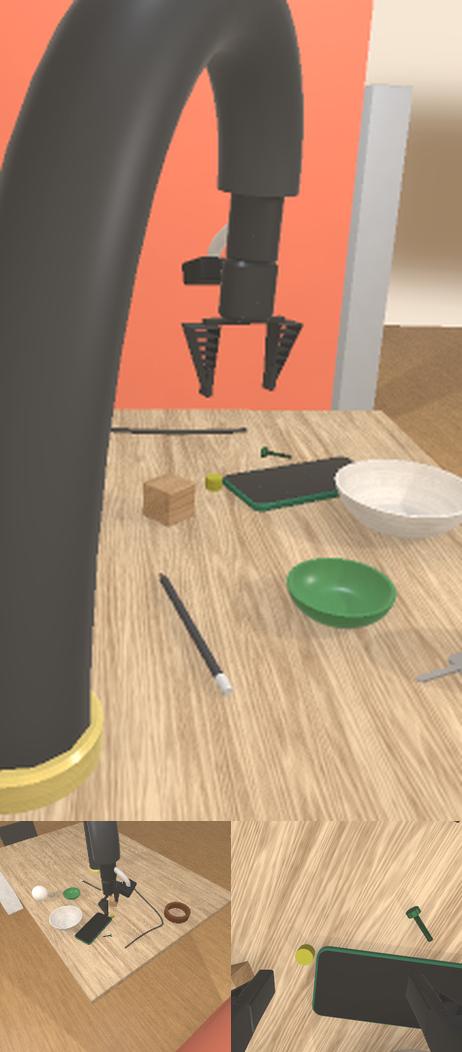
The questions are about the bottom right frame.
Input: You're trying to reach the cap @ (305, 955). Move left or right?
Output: I'd say left.
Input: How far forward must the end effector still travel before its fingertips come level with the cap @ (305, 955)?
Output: 7.9 cm along the approach axis.
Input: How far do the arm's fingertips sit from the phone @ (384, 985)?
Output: 10.3 cm, roughly.
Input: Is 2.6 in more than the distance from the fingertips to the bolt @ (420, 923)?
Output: No
